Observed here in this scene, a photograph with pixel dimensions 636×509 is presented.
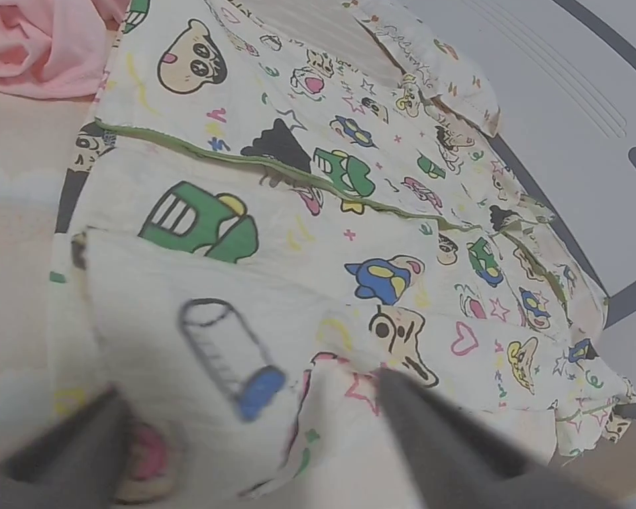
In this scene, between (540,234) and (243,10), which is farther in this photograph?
(540,234)

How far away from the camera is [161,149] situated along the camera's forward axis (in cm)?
15.2

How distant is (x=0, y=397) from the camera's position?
66mm

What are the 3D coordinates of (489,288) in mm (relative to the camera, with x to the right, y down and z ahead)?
(152, 33, 298)

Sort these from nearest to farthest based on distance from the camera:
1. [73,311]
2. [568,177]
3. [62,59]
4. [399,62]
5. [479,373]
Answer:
[73,311] → [62,59] → [479,373] → [399,62] → [568,177]

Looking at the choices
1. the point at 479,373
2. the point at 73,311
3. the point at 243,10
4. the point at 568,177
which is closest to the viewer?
the point at 73,311

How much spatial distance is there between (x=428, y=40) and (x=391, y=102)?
343mm

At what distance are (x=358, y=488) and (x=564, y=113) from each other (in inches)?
38.98

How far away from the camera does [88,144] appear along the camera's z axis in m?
0.119

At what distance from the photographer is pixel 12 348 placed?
2.93 inches

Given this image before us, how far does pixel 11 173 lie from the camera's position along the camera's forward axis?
95 millimetres

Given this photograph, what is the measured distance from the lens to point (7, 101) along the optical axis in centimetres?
10.3

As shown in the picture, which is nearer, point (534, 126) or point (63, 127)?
point (63, 127)

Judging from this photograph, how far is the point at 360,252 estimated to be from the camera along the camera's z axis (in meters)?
0.195

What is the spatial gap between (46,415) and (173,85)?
0.525ft

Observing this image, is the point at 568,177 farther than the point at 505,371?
Yes

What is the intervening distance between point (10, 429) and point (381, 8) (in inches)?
35.94

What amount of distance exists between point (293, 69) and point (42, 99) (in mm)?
233

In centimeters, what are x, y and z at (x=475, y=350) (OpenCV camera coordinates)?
(9.4, 5.8, 19.9)

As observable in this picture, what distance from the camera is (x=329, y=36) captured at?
477 mm

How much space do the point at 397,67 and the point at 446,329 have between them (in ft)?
2.047

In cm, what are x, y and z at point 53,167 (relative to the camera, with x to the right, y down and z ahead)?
(-10.4, -3.2, 10.8)

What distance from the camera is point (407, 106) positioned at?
0.444 meters
